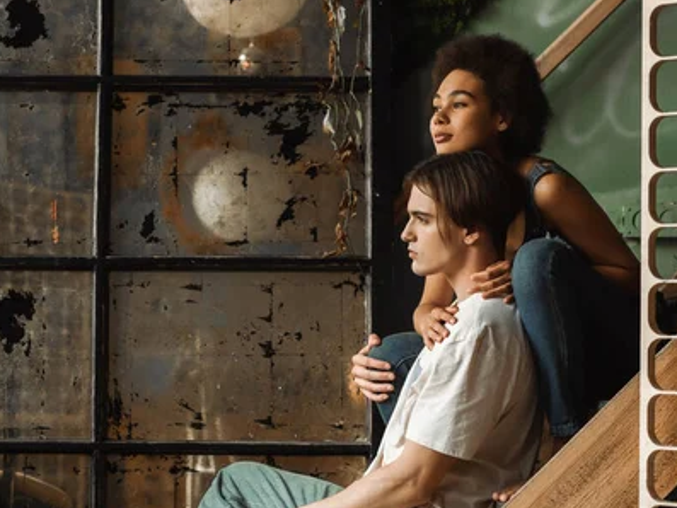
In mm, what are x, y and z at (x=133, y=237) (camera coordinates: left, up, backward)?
(577, 46, -3548)

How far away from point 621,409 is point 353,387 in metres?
1.42

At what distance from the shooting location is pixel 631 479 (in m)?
2.17

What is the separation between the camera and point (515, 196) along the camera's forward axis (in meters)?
2.45

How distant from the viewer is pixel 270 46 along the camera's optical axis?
3571mm

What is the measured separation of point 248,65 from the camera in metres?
3.57

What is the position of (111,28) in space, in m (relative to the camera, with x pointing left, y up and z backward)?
(0.64, 0.64, -3.56)

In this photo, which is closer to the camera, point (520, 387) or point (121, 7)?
point (520, 387)

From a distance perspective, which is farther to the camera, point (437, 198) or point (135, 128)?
point (135, 128)

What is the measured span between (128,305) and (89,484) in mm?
509

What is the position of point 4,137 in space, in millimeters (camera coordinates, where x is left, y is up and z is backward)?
(946, 331, -3556)

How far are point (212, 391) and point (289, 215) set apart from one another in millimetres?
537

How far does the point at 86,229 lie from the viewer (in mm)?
3540

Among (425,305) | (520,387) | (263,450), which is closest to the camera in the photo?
(520,387)

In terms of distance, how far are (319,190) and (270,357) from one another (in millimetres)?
488

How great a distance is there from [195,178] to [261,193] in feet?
0.63

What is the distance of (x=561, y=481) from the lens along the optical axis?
7.14ft

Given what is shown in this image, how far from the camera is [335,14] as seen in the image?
11.6 ft

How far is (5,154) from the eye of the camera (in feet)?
11.6

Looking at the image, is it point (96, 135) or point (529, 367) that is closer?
point (529, 367)

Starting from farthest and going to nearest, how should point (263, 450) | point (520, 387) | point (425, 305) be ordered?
point (263, 450), point (425, 305), point (520, 387)

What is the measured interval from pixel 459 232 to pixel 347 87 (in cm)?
126

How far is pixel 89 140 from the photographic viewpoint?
3561 millimetres
